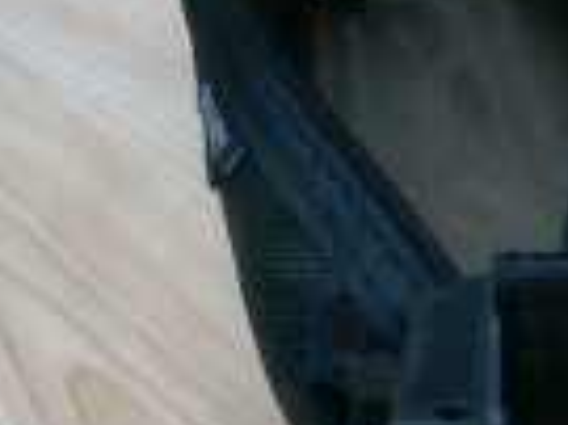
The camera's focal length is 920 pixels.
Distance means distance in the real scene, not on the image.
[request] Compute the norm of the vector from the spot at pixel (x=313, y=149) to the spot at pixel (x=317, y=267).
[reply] 1.7 cm
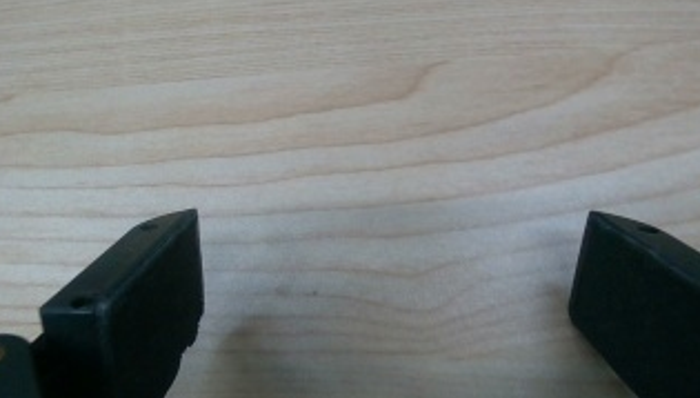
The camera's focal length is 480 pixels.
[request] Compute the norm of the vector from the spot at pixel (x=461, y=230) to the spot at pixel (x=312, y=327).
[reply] 4.2 cm
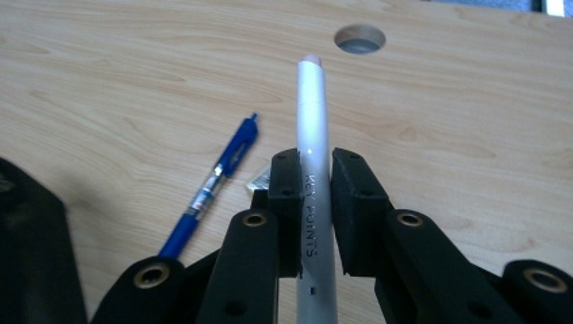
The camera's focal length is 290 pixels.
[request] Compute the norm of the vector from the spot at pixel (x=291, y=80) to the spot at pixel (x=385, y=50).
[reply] 9.5 cm
